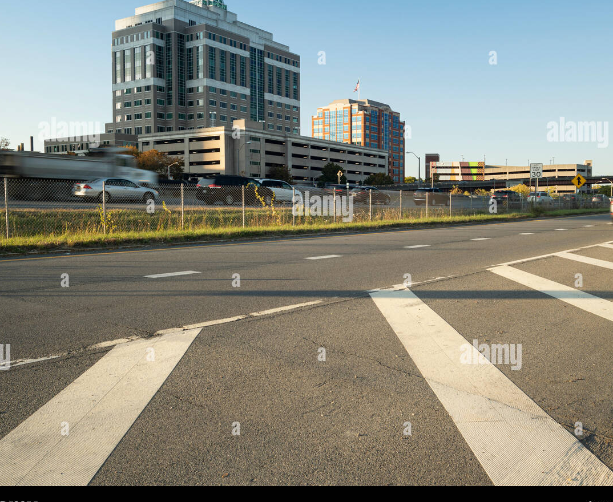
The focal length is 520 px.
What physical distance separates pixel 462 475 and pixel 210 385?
6.41ft

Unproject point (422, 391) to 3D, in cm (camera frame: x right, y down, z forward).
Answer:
(86, 103, 383)

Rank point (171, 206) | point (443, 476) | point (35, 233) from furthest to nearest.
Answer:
point (171, 206)
point (35, 233)
point (443, 476)

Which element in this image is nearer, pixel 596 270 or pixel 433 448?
pixel 433 448

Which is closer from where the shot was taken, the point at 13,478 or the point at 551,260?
the point at 13,478

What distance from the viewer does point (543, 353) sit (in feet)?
15.4

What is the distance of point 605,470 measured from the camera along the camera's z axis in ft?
8.91

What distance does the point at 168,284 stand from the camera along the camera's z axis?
818cm

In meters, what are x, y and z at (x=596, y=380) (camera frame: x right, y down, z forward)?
(2.27, 1.01, 4.03)

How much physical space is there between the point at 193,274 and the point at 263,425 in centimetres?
621

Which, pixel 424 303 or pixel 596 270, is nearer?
pixel 424 303

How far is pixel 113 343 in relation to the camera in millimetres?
5049

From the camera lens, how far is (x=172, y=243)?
14.9 m

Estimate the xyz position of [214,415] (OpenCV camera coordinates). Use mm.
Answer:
(-587, 1057, 3393)

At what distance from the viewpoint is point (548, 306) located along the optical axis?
6641 millimetres

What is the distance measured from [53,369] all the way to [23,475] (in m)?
1.69

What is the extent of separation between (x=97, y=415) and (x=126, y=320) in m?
2.59

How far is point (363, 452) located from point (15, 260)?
1054 centimetres

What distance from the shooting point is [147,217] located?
62.9 feet

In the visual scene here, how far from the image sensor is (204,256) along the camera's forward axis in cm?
1199

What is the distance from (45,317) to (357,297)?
386 centimetres

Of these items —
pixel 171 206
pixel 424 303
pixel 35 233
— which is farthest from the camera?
pixel 171 206

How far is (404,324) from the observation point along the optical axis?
5722mm
